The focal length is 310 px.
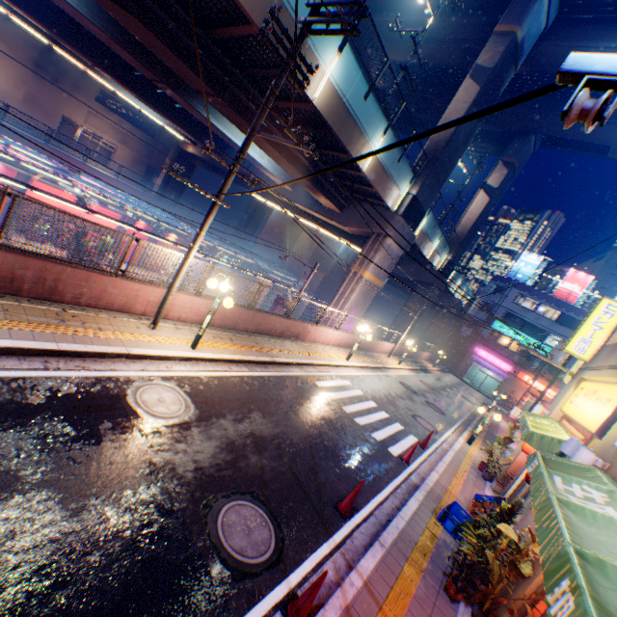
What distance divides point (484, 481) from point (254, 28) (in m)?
18.2

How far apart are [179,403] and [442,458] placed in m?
10.4

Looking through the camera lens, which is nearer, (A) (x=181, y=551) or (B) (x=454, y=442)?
(A) (x=181, y=551)

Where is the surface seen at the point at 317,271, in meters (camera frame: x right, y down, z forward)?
(1.04, -4.22, 35.09)

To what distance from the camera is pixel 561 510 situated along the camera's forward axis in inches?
131

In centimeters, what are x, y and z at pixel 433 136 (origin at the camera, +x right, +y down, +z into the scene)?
(816, -1125, 2017)

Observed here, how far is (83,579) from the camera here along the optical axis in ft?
11.4

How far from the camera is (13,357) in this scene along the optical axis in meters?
5.66

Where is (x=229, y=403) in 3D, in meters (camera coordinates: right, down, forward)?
(-2.06, 2.49, 8.09)

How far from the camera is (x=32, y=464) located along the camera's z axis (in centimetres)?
425

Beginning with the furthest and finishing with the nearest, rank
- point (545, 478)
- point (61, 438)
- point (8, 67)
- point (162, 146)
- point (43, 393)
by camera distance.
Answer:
point (162, 146) → point (8, 67) → point (43, 393) → point (61, 438) → point (545, 478)

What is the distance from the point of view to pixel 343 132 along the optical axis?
14133 millimetres

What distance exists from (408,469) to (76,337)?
33.5ft

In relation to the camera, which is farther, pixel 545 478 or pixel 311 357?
pixel 311 357

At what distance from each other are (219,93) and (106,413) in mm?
13145

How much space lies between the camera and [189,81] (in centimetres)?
1326

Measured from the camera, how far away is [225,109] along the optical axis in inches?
559

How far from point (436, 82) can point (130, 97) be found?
29.8m

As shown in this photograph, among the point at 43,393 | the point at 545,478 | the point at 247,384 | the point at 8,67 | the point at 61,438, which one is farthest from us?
the point at 8,67

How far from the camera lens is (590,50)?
19.7 metres

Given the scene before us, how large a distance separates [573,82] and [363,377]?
17.0m

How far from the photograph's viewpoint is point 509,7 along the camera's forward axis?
18.8 m

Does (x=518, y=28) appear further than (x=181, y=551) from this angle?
Yes
